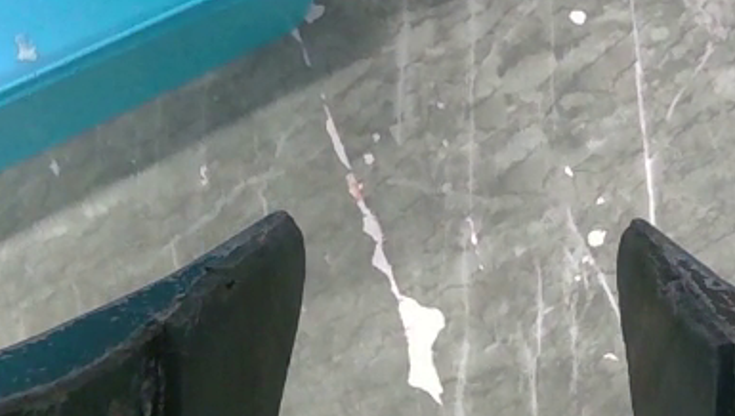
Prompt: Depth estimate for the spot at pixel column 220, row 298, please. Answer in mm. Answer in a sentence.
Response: Relative to the camera, the spot at pixel column 220, row 298 sits at a depth of 109 millimeters.

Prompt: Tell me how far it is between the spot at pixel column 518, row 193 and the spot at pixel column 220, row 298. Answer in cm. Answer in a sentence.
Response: The spot at pixel column 518, row 193 and the spot at pixel column 220, row 298 are 22.6 centimeters apart.

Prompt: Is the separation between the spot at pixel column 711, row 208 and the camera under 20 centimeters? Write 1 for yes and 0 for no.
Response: 0

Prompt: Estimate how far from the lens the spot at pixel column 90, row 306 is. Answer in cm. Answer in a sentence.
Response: The spot at pixel column 90, row 306 is at a depth of 28.6 centimeters.

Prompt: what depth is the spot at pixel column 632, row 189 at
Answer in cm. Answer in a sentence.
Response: Relative to the camera, the spot at pixel column 632, row 189 sits at a depth of 33.1 centimeters.

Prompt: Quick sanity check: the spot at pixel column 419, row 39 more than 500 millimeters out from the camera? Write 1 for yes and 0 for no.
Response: 0

